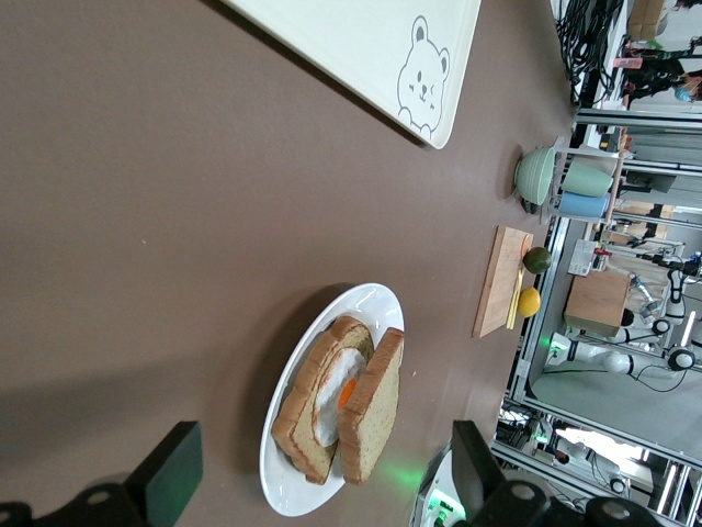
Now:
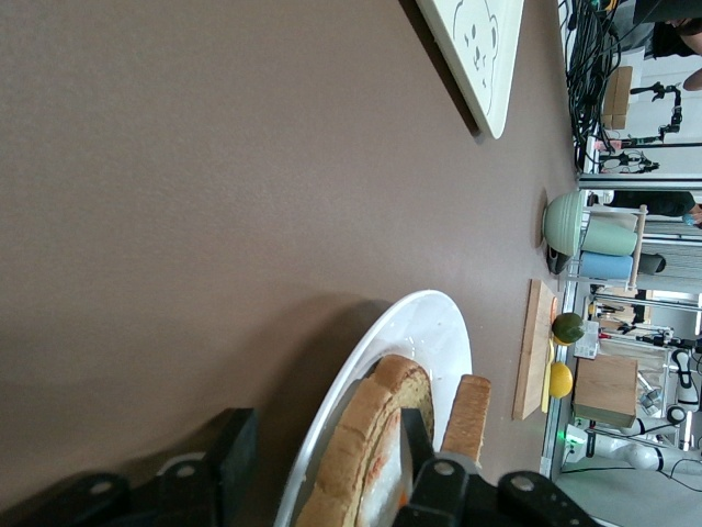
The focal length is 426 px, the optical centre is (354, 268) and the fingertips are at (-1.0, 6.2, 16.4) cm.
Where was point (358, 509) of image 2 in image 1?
[315, 399]
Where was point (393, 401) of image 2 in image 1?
[339, 345]
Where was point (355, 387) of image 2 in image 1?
[319, 336]
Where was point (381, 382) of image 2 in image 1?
[333, 334]
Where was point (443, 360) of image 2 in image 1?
[382, 316]
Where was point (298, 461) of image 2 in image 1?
[282, 377]
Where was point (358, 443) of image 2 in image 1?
[315, 368]
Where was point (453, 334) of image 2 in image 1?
[387, 300]
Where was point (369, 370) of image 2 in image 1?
[328, 326]
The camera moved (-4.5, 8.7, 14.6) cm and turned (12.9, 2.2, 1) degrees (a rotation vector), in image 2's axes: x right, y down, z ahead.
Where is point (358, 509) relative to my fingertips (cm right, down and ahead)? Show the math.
In image 1: (315, 399)
Lens distortion: small
Corrected for the turn = (315, 399) rotated by (-12.9, -2.2, -1) degrees = (297, 516)
Disparity in x = 297 - 358 = -61 px
Pixels from centre = 297 - 354 = -57 px
Depth = (focal length * move right - pixels from centre * move ahead) / disparity = (426 * (-4.5) - (-57) * 14.6) / (-61) = (-1917 - (-832.2)) / (-61) = -1084.8 / (-61) = 17.8 cm
Right of the camera = (x - centre x) * depth / focal length = (358 - 354) * 17.8 / 426 = 0.2 cm
Down from the camera = (y - centre y) * depth / focal length = (509 - 268) * 17.8 / 426 = 10.1 cm
Offset = (right, down, depth) - fingertips = (0.2, 10.1, 17.8) - (-1.0, 6.2, 16.4) = (1.2, 3.9, 1.4) cm
If I closed now, would that point be between the fingertips? no
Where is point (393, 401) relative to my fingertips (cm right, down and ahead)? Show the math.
In image 1: (339, 345)
Lens distortion: small
Corrected for the turn = (339, 345) rotated by (-12.9, -2.2, -1) degrees = (323, 451)
Disparity in x = 323 - 393 = -70 px
Pixels from centre = 323 - 354 = -31 px
Depth = (focal length * move right - pixels from centre * move ahead) / disparity = (426 * (-4.5) - (-31) * 14.6) / (-70) = (-1917 - (-452.6)) / (-70) = -1464.4 / (-70) = 20.9 cm
Right of the camera = (x - centre x) * depth / focal length = (393 - 354) * 20.9 / 426 = 1.9 cm
Down from the camera = (y - centre y) * depth / focal length = (401 - 268) * 20.9 / 426 = 6.5 cm
Offset = (right, down, depth) - fingertips = (1.9, 6.5, 20.9) - (-1.0, 6.2, 16.4) = (2.9, 0.3, 4.5) cm
If I closed now, would that point be between the fingertips? no
